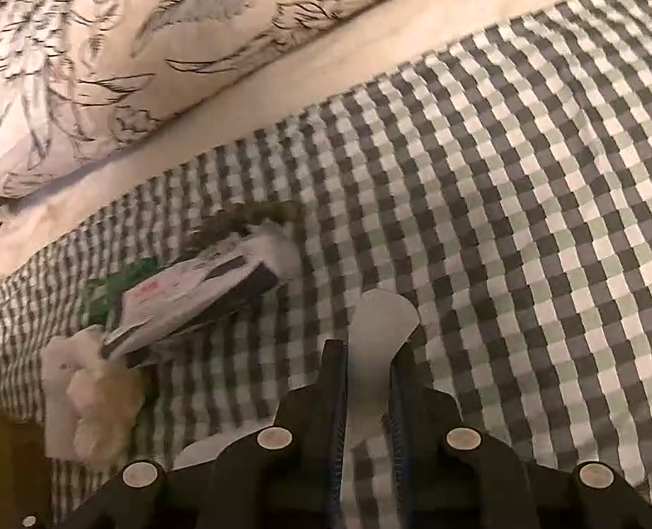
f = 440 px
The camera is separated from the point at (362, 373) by 12.3 cm.
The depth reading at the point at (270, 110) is 32.1 cm.
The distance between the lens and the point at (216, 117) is 35.0 cm.
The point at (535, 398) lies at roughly 16.8 cm from the camera.
